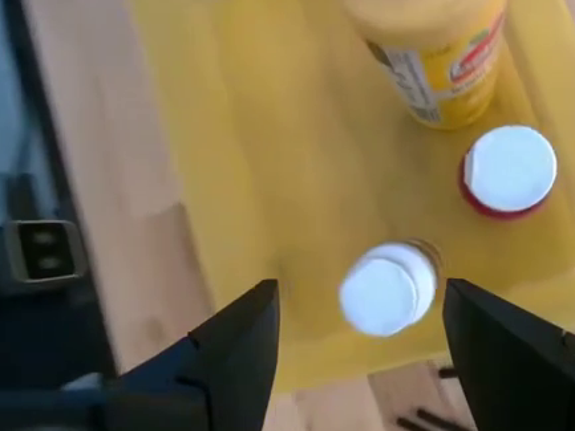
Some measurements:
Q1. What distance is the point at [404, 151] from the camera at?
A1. ~9.6 in.

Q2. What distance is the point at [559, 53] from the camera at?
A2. ~8.3 in.

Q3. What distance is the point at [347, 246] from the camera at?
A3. ~10.2 in.

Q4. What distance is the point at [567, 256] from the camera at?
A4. ~8.2 in.

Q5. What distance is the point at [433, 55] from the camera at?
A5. ~5.0 in.

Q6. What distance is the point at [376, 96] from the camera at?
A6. ~9.9 in.

